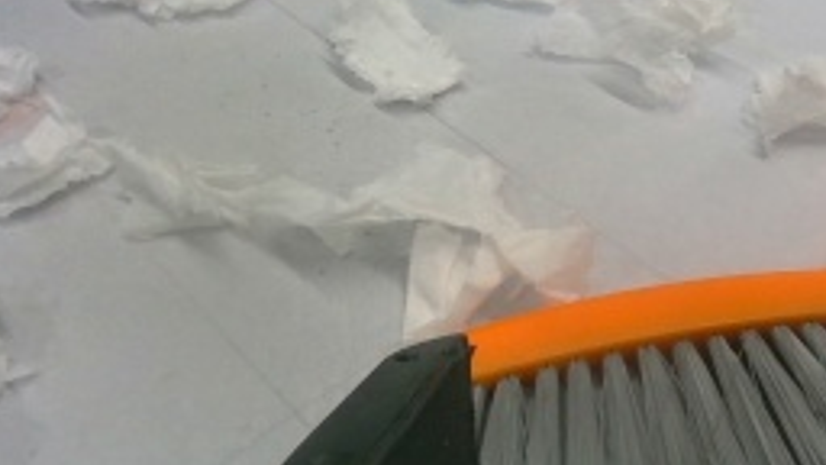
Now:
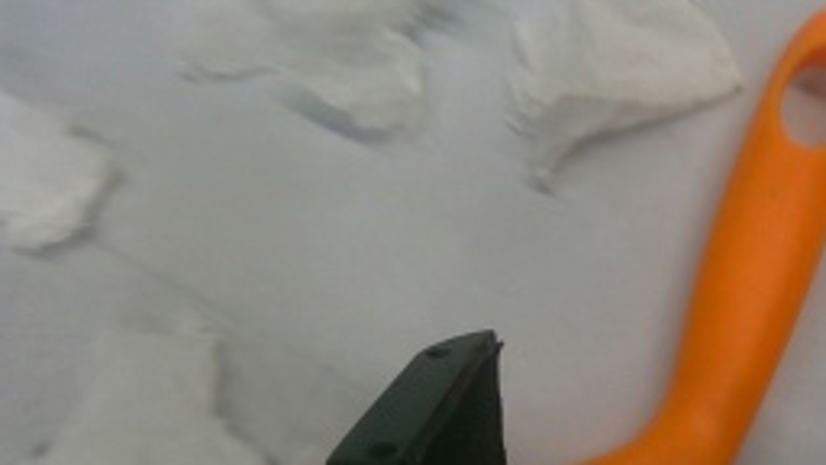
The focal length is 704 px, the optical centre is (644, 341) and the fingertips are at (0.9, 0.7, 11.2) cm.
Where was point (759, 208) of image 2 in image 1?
out of view
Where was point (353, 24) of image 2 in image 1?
[659, 37]
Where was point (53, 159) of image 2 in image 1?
[425, 66]
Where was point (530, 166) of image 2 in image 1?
[753, 143]
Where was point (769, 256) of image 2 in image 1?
out of view
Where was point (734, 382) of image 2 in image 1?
out of view
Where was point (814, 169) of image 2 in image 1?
out of view
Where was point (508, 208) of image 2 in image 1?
[731, 160]
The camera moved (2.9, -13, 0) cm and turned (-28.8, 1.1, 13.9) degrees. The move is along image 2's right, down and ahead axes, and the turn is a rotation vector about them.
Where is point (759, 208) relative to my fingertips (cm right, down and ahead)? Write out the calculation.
Same point in image 1: out of view, so can't triangulate
Depth by eye ≈ 15.1 cm
Right of the camera = (x - centre x) * depth / focal length = (759 - 644) * 15.1 / 704 = 2.5 cm
Down from the camera = (y - centre y) * depth / focal length = (208 - 341) * 15.1 / 704 = -2.9 cm
From the fingertips = (right, down, depth) - fingertips = (2.5, -2.9, 15.1) - (0.9, 0.7, 11.2) = (1.6, -3.6, 3.9) cm
If I closed now, would that point be between the fingertips? no
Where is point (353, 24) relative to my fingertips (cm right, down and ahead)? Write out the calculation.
Same point in image 1: (659, 37)
Lens distortion: small
With the camera's turn undone = (659, 37) rotated by (28.8, -1.1, -13.9) degrees = (482, -549)
Parallax in y = -549 - 24 = -573 px
Pixels from centre = -549 - 341 = -890 px
Depth = (focal length * move down - pixels from centre * move ahead) / parallax = (704 * (-13) - (-890) * 0) / (-573) = (-9152 - 0) / (-573) = -9152 / (-573) = 16.0 cm
Right of the camera = (x - centre x) * depth / focal length = (353 - 644) * 16.0 / 704 = -6.6 cm
Down from the camera = (y - centre y) * depth / focal length = (24 - 341) * 16.0 / 704 = -7.2 cm
From the fingertips = (right, down, depth) - fingertips = (-6.6, -7.2, 16.0) - (0.9, 0.7, 11.2) = (-7.5, -7.9, 4.8) cm
If I closed now, would that point be between the fingertips? no
